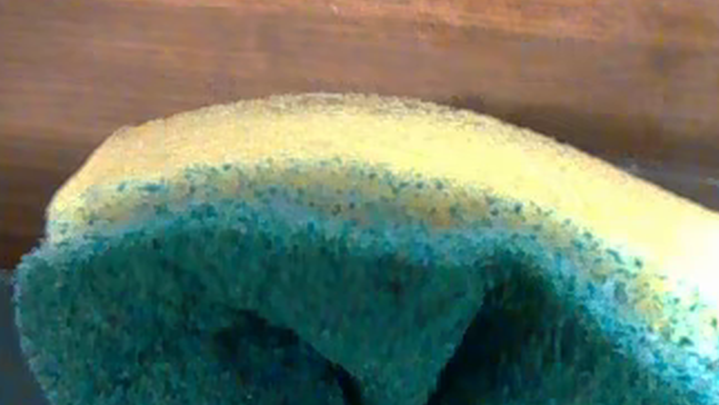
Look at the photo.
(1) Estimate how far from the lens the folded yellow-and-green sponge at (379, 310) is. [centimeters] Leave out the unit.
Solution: 6.5
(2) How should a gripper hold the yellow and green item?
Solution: Grip it gently but securely, since it looks soft and can squash.
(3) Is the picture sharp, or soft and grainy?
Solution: Soft and grainy
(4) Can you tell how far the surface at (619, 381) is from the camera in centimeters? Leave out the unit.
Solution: 6.0
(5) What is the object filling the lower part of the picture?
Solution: It looks like a sponge with a yellow side and a green side.
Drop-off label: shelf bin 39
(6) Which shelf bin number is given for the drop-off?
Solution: Bin 39
